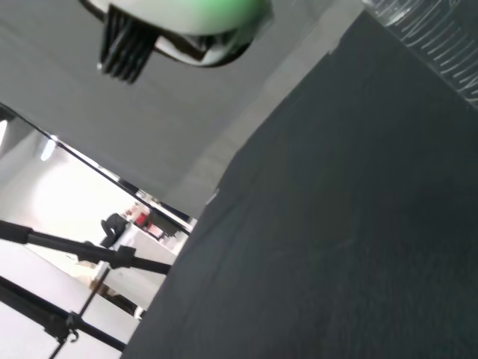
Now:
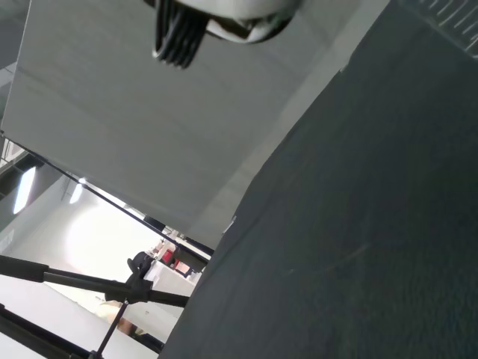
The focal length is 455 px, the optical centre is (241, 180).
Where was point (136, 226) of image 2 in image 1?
[108, 186]
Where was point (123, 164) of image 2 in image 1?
[102, 126]
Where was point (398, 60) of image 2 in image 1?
[388, 57]
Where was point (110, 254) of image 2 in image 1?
[81, 214]
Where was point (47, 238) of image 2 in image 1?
[17, 195]
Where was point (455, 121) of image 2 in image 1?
[440, 133]
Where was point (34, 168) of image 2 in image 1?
[5, 121]
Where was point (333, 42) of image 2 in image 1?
[321, 17]
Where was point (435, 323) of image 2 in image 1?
[414, 315]
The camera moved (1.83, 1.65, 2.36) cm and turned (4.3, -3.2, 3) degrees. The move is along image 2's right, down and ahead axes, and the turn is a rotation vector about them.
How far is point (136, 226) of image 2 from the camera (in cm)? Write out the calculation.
In image 1: (108, 186)
Lens distortion: small
Corrected for the turn = (108, 186) rotated by (-4.3, 3.2, -3) degrees = (136, 226)
Parallax in x = 136 - 136 = 0 px, too small to triangulate
Depth by eye ~ 651.2 cm
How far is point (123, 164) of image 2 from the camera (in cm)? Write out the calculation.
In image 1: (102, 126)
Lens distortion: small
Corrected for the turn = (102, 126) rotated by (-4.3, 3.2, -3) degrees = (128, 167)
Parallax in x = 128 - 123 = 5 px, too small to triangulate
Depth by eye ~ 184.5 cm
